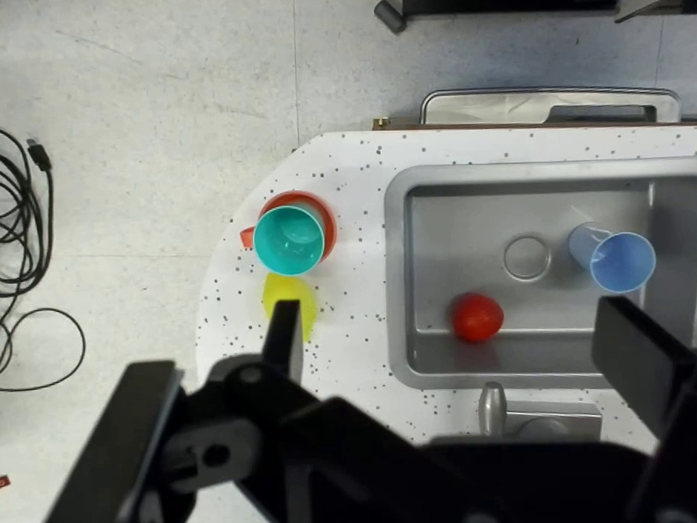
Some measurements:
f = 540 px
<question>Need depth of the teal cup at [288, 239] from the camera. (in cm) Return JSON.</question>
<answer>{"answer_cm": 42.4}</answer>
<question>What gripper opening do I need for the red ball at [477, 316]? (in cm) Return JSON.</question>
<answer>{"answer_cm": 4.6}</answer>
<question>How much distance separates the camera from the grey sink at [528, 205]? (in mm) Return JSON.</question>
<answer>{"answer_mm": 471}</answer>
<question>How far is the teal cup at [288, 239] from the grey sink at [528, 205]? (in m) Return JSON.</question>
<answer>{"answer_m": 0.210}</answer>
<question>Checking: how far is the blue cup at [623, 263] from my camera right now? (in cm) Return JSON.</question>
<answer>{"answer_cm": 40.8}</answer>
